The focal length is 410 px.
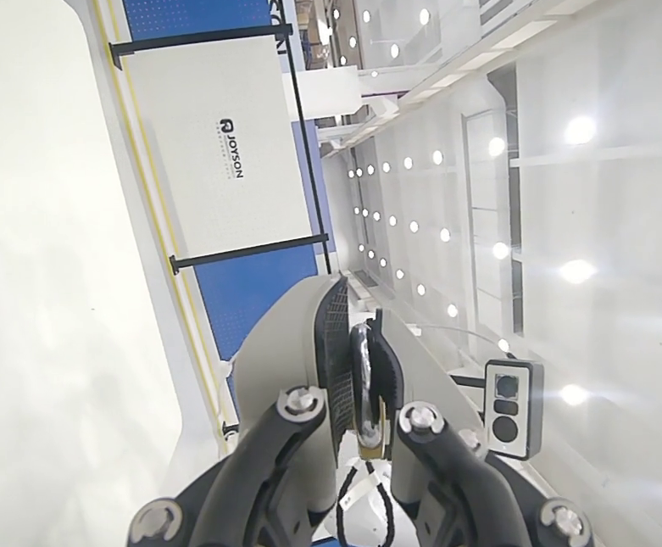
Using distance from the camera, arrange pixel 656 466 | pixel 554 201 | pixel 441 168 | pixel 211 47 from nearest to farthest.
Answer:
pixel 211 47 → pixel 656 466 → pixel 554 201 → pixel 441 168

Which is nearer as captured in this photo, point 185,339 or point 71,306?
point 71,306

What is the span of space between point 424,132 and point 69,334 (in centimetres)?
1307.8

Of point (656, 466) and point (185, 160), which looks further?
point (656, 466)

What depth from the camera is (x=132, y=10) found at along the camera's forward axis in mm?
2788

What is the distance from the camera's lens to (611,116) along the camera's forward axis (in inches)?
260.29

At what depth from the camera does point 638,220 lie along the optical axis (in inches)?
248.51

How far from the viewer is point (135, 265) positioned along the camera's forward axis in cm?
59.3

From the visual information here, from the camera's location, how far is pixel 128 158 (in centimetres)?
286.0

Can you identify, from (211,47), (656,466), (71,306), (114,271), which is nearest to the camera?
(71,306)

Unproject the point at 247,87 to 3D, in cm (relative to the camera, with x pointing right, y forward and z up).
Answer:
(-56.8, 296.1, 126.2)

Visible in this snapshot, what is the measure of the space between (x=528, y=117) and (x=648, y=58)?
2.71 meters

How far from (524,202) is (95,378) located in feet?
32.07

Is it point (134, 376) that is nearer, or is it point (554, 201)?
point (134, 376)

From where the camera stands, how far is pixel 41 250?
36.4cm

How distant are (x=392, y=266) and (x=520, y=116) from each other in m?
7.04

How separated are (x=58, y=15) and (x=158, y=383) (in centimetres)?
45.7

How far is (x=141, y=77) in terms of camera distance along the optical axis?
288.9 cm

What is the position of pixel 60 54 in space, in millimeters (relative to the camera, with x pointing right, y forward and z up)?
(-286, 464, 231)

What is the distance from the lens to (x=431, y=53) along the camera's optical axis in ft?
36.56

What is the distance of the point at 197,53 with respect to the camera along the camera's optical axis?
288.0cm

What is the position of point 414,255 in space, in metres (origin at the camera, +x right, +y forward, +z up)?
(2.867, 13.975, 0.612)

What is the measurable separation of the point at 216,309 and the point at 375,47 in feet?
42.96
